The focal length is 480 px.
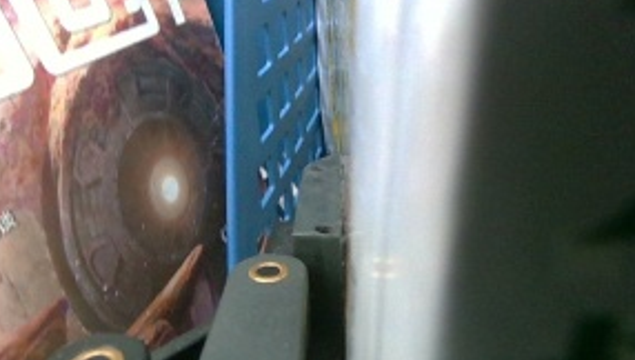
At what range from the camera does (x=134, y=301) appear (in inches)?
5.99

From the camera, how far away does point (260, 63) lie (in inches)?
5.36

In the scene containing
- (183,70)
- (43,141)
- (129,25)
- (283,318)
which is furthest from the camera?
(183,70)

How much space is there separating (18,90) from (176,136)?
2.40 inches

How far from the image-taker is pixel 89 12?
0.477ft

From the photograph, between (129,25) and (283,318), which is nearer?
(283,318)

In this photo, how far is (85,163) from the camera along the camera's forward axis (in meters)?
0.139

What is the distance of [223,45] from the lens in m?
0.212

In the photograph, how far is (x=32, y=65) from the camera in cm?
12.6

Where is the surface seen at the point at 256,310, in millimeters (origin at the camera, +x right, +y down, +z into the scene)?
(-9, 20, 74)

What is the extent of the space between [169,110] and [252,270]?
0.109 meters

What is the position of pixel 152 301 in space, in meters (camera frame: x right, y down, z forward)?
(-0.053, 0.039, 0.160)

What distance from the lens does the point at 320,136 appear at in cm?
21.0

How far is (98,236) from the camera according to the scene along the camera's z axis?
0.141 m

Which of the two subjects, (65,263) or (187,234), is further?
(187,234)

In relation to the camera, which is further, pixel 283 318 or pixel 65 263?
pixel 65 263

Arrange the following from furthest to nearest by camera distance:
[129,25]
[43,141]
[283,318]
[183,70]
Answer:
[183,70], [129,25], [43,141], [283,318]

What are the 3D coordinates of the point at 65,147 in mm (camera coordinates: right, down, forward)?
(-67, -9, 133)

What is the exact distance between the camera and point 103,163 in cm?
14.5

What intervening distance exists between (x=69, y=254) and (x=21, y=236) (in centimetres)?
1.5

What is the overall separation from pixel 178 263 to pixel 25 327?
0.192 feet

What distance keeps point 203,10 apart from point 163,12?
0.084 feet
